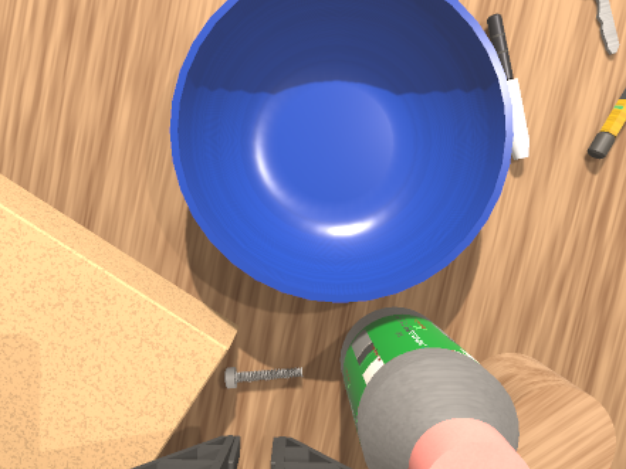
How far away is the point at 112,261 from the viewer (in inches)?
7.80

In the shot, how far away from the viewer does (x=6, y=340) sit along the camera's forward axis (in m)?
0.184

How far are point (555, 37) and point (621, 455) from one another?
203 mm

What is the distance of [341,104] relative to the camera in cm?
21.3

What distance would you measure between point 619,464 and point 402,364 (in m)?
0.161

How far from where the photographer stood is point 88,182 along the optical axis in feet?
0.708

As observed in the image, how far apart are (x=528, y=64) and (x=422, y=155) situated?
0.066m

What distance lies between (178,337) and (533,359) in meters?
0.163

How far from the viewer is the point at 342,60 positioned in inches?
8.30

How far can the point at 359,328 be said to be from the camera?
0.703 feet

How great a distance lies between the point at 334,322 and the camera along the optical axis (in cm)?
22.4

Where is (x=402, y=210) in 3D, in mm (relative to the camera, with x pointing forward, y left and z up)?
(213, -40, 11)

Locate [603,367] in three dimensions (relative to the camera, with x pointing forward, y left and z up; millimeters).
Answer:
(230, -140, -64)

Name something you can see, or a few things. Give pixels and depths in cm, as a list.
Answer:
- bolt [257, 376]: 21.8 cm
- bowl [341, 133]: 21.4 cm
- cylinder [555, 424]: 18.8 cm
- box [6, 325]: 18.3 cm
- bottle [427, 408]: 13.9 cm
- plug [518, 108]: 21.1 cm

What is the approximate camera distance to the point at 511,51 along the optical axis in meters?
0.218
